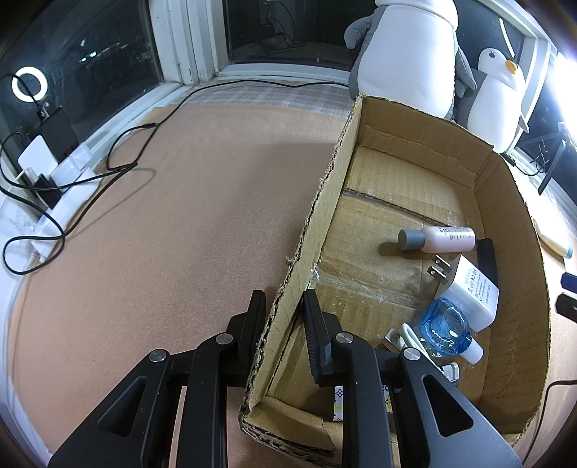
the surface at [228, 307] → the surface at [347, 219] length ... 10.7 centimetres
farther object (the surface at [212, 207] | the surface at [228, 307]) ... The surface at [212, 207]
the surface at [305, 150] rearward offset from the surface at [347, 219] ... 5.2 centimetres
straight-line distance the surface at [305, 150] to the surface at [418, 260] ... 15.2 centimetres
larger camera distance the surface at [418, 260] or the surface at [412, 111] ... The surface at [412, 111]
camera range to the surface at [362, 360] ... 6.4 centimetres
